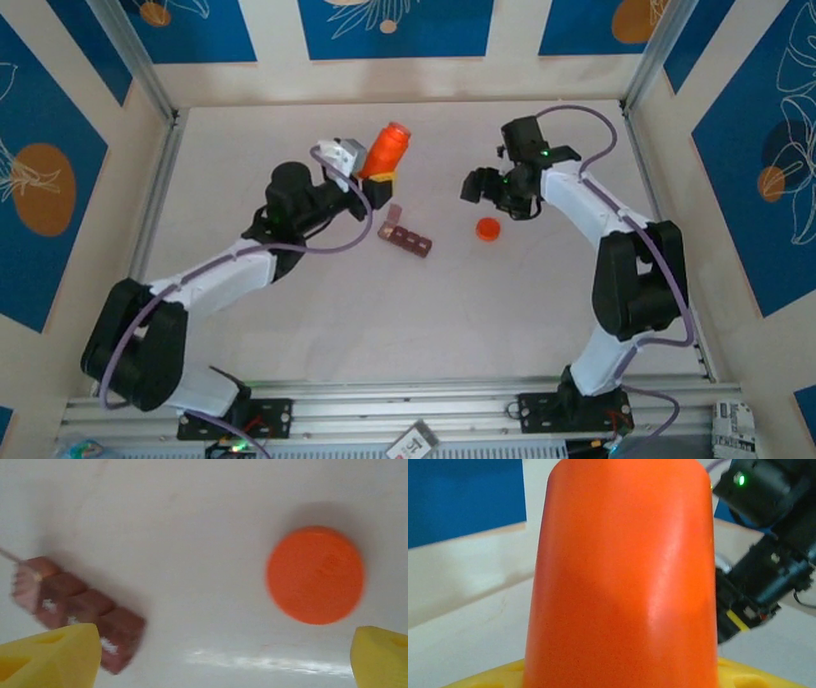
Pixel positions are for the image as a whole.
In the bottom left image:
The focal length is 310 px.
Would a ruler show the orange cap at <315, 574> as wider than 0.02 m? -> Yes
